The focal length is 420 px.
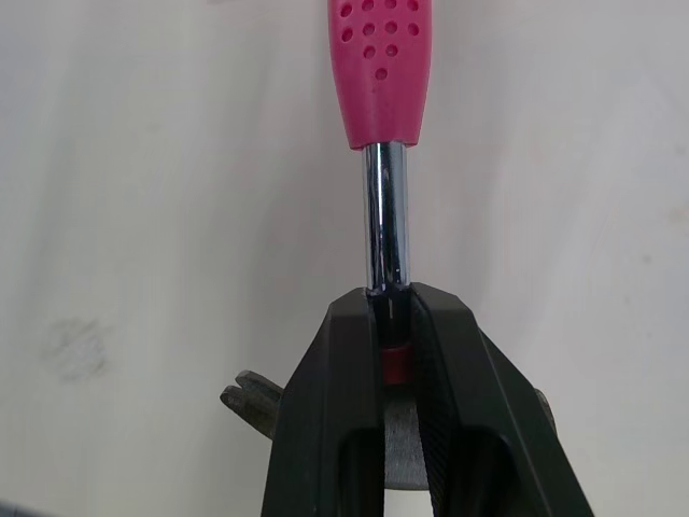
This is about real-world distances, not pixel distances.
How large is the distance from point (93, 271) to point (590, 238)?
7.18 inches

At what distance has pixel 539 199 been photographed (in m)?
0.150

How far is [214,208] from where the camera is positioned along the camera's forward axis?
0.154 metres

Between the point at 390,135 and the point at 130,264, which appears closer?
the point at 390,135

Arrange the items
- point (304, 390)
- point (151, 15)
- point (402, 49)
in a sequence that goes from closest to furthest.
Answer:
point (304, 390)
point (402, 49)
point (151, 15)

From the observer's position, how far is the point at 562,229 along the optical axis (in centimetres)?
15.1

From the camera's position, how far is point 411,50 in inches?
3.56

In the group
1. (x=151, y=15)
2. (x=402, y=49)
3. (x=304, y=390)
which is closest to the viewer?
(x=304, y=390)

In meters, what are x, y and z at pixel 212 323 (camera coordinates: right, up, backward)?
(-0.050, -0.023, -0.161)

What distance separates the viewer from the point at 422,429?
0.257ft

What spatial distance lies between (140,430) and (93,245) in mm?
75

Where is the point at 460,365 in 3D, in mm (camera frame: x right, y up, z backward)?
(18, -16, -66)

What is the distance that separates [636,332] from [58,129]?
220 mm

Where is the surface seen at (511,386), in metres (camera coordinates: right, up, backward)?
(0.025, -0.019, -0.064)

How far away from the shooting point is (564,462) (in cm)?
5.7

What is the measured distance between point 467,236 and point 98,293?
0.139 meters

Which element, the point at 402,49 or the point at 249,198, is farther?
the point at 249,198

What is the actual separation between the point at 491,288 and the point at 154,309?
125mm

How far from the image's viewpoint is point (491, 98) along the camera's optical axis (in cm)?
14.6

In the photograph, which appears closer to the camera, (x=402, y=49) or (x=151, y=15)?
(x=402, y=49)

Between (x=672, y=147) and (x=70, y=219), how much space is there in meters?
0.215

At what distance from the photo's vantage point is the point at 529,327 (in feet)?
0.508

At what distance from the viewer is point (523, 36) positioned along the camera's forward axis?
0.467 feet
